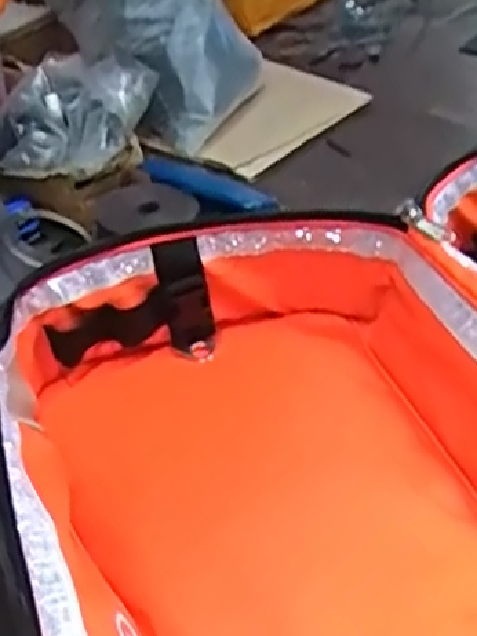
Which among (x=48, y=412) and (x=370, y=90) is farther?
(x=370, y=90)

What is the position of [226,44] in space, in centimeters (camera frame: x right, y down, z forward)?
(-1.3, -29.9, 100.2)

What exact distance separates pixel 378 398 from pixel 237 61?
49.7cm

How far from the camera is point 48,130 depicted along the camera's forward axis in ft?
2.871

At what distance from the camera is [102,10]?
3.277ft

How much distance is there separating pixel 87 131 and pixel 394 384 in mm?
395

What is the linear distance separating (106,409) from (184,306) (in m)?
0.101

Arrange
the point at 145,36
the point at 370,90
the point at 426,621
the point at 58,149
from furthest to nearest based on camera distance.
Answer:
the point at 370,90 > the point at 145,36 > the point at 58,149 > the point at 426,621

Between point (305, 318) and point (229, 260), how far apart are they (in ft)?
0.299

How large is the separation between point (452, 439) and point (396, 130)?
0.474 meters

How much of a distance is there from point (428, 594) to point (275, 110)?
25.32 inches

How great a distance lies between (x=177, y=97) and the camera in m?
1.008

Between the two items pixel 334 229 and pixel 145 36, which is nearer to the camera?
pixel 334 229

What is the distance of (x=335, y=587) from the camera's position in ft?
1.749

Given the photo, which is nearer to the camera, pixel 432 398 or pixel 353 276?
pixel 432 398

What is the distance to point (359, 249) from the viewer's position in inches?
28.66

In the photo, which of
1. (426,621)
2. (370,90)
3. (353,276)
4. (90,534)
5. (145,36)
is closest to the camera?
(426,621)

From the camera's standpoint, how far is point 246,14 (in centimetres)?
117.8

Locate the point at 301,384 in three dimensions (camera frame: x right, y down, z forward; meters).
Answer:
(0.046, 0.049, 0.674)

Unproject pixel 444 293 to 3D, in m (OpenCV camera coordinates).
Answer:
(0.145, -0.017, 0.655)

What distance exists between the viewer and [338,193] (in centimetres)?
92.2

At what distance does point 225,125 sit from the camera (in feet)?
3.306

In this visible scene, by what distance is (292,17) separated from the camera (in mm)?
1262
